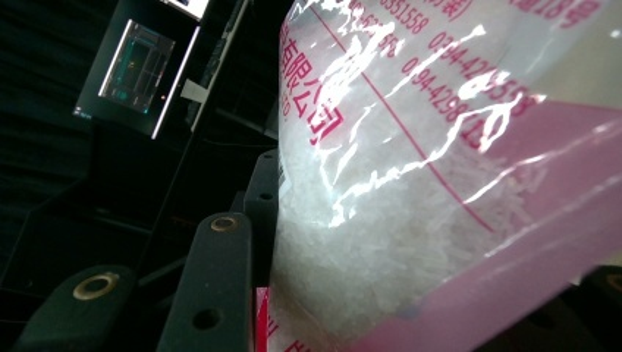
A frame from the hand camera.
The distance between the camera and the grains at column 411, row 182 comes out to 64 mm.
In the real scene, the grains at column 411, row 182 and the point at column 336, row 170 are separated by 18 mm, point to point.
In this image, the depth of the point at column 126, row 258 is roughly 1407 mm.
Of the point at column 336, row 216 and the point at column 50, row 336, the one sitting further away is the point at column 336, row 216.
Comparing how far the point at column 144, row 150 and the point at column 392, row 310 are from the camera, the nearer is the point at column 392, row 310.
The point at column 336, row 170 lies at roughly 74 mm from the camera.
